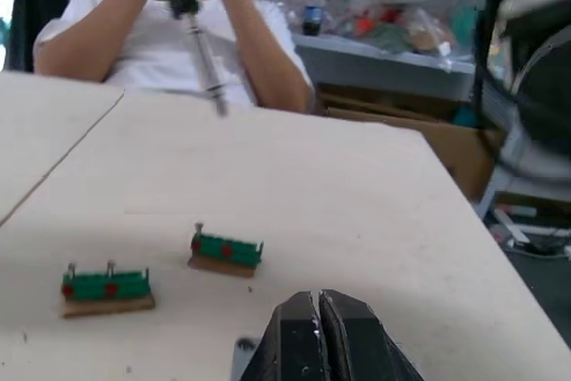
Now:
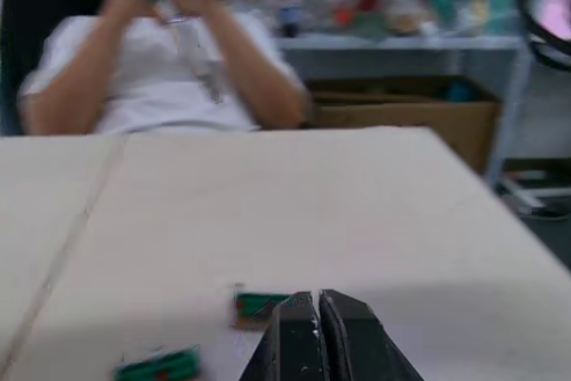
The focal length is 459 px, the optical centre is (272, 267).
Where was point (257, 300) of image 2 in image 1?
[212, 242]
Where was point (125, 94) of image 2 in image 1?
[137, 56]
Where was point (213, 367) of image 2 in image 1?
[164, 292]
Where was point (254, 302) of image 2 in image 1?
[209, 244]
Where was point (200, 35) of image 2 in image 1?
[219, 13]
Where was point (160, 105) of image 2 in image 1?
[168, 73]
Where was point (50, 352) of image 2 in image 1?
[10, 257]
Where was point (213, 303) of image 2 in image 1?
[175, 242]
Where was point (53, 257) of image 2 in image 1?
[32, 180]
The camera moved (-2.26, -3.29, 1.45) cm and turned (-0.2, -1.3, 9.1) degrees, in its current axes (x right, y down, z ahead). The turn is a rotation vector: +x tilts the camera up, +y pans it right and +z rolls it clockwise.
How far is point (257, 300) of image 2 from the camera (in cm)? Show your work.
Match in image 1: (212, 242)
Lens distortion: small
Corrected for the turn = (212, 242) rotated by (0.2, 1.3, -9.1) degrees = (219, 249)
Parallax in y = 249 - 300 = -51 px
Pixels from centre = 249 - 267 = -18 px
Depth = (focal length * move down - pixels from centre * move ahead) / parallax = (459 * (-3.29) - (-18) * 1.45) / (-51) = (-1510.11 - (-26.1)) / (-51) = -1484.01 / (-51) = 29.1 cm
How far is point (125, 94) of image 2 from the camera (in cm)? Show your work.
Match in image 1: (137, 56)
Lens distortion: small
Corrected for the turn = (137, 56) rotated by (0.2, 1.3, -9.1) degrees = (116, 79)
Parallax in y = 79 - 94 = -15 px
Pixels from centre = 79 - 267 = -188 px
Depth = (focal length * move down - pixels from centre * move ahead) / parallax = (459 * (-3.29) - (-188) * 1.45) / (-15) = (-1510.11 - (-272.6)) / (-15) = -1237.51 / (-15) = 82.5 cm
